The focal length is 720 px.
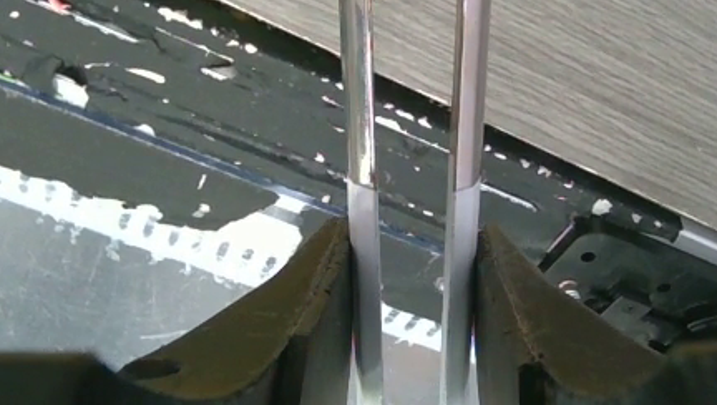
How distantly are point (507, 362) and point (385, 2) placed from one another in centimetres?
17.9

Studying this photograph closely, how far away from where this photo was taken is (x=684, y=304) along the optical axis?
31.2cm

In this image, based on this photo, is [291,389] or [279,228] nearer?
[291,389]

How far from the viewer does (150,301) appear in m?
0.367

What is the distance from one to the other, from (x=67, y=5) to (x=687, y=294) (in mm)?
277

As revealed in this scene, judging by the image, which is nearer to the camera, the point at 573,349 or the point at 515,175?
the point at 573,349

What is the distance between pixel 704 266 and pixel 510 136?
10.9 cm

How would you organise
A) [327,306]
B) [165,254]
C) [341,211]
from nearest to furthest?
[327,306]
[341,211]
[165,254]

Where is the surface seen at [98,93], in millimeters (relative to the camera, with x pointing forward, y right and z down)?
(284, -99, -42)

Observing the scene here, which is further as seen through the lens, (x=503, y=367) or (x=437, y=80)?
(x=437, y=80)

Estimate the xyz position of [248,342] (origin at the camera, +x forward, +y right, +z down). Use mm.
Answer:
(87, -13, 16)

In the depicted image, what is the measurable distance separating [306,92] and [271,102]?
0.049ft

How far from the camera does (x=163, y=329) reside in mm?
382

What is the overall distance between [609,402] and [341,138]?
9.66 inches

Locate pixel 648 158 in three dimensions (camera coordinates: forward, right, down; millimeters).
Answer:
(271, 113, -17)

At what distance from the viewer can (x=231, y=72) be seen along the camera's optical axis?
0.886 feet

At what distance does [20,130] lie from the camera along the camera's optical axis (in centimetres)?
29.9

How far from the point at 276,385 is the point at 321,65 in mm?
207

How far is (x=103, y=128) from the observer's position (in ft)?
0.958

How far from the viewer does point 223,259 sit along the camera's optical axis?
34.0 centimetres

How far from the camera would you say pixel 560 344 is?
82mm

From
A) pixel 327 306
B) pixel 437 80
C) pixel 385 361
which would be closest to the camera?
pixel 327 306

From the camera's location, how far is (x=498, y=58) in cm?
24.9
